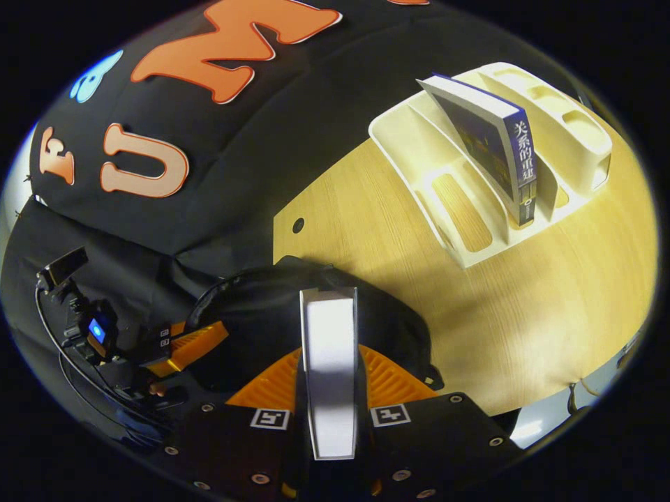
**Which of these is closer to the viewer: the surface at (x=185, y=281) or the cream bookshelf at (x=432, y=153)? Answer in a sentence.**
Pretty sure it's the cream bookshelf at (x=432, y=153).

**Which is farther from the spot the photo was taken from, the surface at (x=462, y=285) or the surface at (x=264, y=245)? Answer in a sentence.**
It's the surface at (x=264, y=245).

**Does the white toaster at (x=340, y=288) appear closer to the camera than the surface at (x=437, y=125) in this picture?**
I don't see the white toaster anywhere in the frame.

